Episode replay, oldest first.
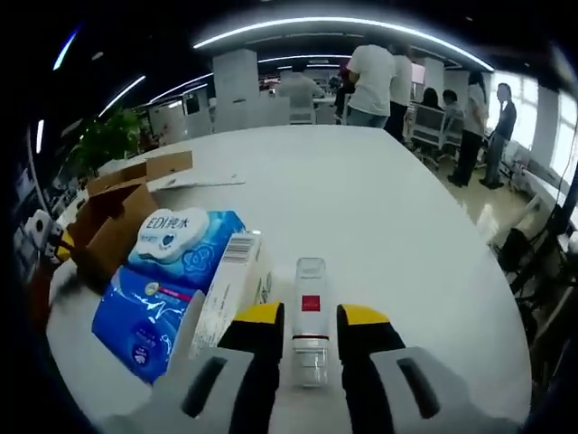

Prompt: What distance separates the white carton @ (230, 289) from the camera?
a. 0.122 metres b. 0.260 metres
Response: a. 0.122 metres

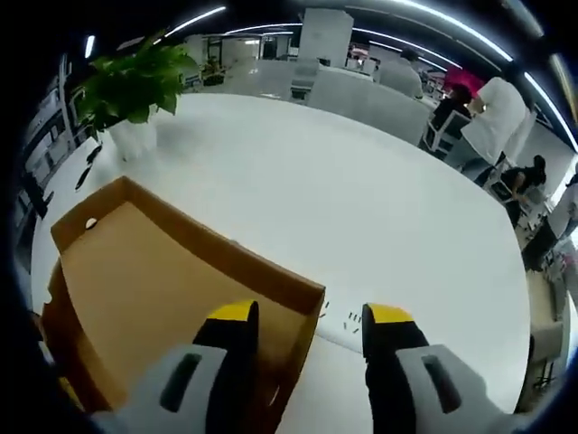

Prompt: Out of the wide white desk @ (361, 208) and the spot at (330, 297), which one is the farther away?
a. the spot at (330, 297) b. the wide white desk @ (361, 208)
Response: b. the wide white desk @ (361, 208)

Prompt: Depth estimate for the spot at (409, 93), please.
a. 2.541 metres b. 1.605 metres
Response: b. 1.605 metres

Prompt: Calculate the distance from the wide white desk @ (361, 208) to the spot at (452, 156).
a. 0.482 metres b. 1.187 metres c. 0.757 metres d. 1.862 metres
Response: d. 1.862 metres

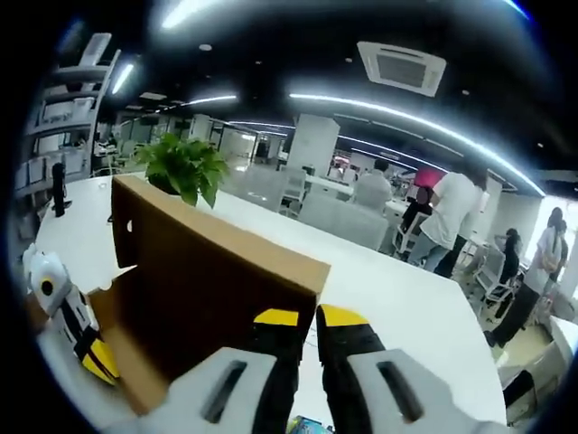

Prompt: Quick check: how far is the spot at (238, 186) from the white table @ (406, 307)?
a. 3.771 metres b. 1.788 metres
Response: b. 1.788 metres

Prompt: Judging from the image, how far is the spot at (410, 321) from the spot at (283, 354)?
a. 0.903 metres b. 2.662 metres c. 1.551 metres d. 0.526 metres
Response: d. 0.526 metres

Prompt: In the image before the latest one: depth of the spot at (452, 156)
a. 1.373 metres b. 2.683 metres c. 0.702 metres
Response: a. 1.373 metres

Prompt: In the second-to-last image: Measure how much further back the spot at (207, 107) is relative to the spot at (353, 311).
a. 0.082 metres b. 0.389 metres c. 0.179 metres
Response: b. 0.389 metres

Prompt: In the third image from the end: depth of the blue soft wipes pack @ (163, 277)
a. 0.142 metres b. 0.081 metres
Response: a. 0.142 metres

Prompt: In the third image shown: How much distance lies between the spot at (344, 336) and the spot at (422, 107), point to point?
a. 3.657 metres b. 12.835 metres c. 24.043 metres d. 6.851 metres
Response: a. 3.657 metres

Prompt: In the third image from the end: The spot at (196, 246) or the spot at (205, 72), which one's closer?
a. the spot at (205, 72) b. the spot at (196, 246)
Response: b. the spot at (196, 246)

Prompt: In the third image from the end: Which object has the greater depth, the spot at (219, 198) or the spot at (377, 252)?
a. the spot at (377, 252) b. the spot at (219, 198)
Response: b. the spot at (219, 198)

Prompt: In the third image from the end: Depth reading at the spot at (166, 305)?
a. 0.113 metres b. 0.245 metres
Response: a. 0.113 metres

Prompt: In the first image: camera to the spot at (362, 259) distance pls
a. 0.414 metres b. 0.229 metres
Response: b. 0.229 metres

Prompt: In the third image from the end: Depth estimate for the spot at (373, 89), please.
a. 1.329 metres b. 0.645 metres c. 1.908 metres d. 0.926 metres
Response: a. 1.329 metres

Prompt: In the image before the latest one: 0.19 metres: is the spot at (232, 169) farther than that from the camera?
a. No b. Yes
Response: b. Yes

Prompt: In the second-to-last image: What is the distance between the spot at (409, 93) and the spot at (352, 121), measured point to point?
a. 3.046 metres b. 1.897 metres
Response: b. 1.897 metres

